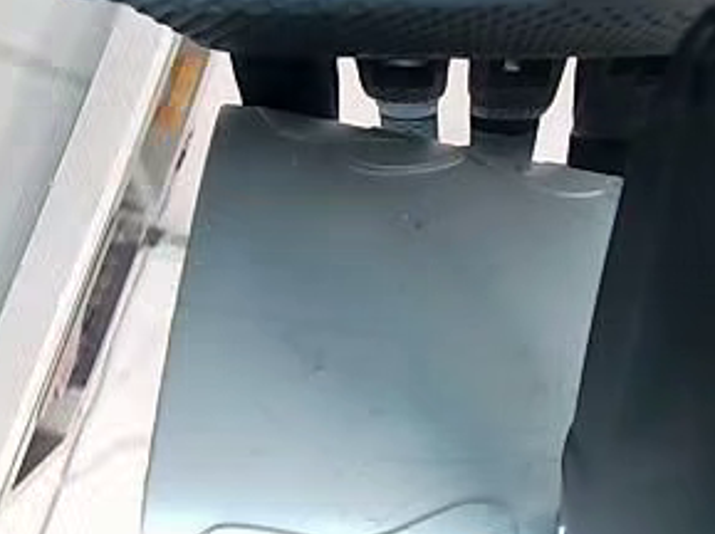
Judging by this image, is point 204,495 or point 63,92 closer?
point 204,495

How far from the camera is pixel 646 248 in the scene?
6.0cm

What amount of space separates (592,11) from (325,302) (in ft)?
0.183

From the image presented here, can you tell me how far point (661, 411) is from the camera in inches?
2.30

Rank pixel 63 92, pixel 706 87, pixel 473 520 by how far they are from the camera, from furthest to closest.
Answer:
1. pixel 63 92
2. pixel 473 520
3. pixel 706 87

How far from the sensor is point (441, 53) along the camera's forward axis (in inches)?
3.94

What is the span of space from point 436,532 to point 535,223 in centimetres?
4.7

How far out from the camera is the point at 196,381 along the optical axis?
107 millimetres

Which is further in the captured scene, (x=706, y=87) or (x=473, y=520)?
(x=473, y=520)

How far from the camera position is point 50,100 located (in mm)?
657

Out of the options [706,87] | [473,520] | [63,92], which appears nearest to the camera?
[706,87]

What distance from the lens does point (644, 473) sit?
0.061m

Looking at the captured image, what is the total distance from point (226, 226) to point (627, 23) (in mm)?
63

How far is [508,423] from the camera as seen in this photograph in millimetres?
103

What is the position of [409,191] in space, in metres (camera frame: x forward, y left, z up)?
(0.111, -0.008, 0.011)

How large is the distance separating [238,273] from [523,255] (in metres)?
0.041

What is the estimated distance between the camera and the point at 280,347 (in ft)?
0.352

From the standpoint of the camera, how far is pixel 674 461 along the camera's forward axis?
58 mm

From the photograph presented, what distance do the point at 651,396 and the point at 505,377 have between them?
0.045 m

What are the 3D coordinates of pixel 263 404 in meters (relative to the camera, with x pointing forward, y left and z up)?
(0.106, 0.013, -0.019)

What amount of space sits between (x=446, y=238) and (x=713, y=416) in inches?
2.32

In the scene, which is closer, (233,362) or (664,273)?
(664,273)

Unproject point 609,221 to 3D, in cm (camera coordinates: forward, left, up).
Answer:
(10.8, -3.8, 0.7)
